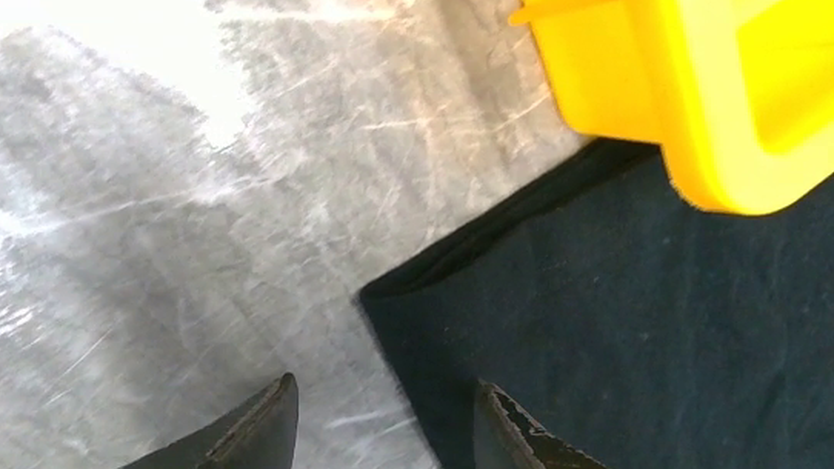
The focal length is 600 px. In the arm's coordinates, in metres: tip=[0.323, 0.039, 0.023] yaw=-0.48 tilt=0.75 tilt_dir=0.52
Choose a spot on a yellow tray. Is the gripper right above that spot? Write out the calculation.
Yellow tray: pixel (711, 71)
Going straight down, the gripper lands at: (363, 376)
Gap right in the image: about 0.037 m
Gap up in the image: about 0.071 m
Image right, in the arm's axes = (cos(yaw), sin(yaw)) = (cos(-0.48), sin(-0.48)) = (0.887, -0.462)
Image up, in the arm's axes = (-sin(yaw), cos(yaw)) = (0.462, 0.887)
Move = gap right * image right + gap up * image up = 0.037 * (0.887, -0.462) + 0.071 * (0.462, 0.887) = (0.066, 0.046) m
Target = tip + move = (0.323, 0.039) + (0.066, 0.046) = (0.389, 0.085) m
Length of the move = sqrt(0.066^2 + 0.046^2) = 0.080 m
Lined up (within 0.02 m)? 0.080 >= 0.02, so no
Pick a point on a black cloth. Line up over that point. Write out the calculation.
Black cloth: pixel (714, 355)
Going straight down, the gripper lands at: (363, 376)
Gap right in the image: about 0.128 m
Gap up in the image: about -0.009 m (as if seen from straight overhead; perspective puts the point's pixel above the landing spot)
Image right, in the arm's axes = (cos(yaw), sin(yaw)) = (cos(-0.48), sin(-0.48)) = (0.887, -0.462)
Image up, in the arm's axes = (-sin(yaw), cos(yaw)) = (0.462, 0.887)
Move = gap right * image right + gap up * image up = 0.128 * (0.887, -0.462) + (-0.009) * (0.462, 0.887) = (0.109, -0.067) m
Target = tip + move = (0.323, 0.039) + (0.109, -0.067) = (0.432, -0.028) m
Length of the move = sqrt(0.109^2 + (-0.067)^2) = 0.128 m
Lined up already (within 0.02 m)? 0.128 >= 0.02, so no
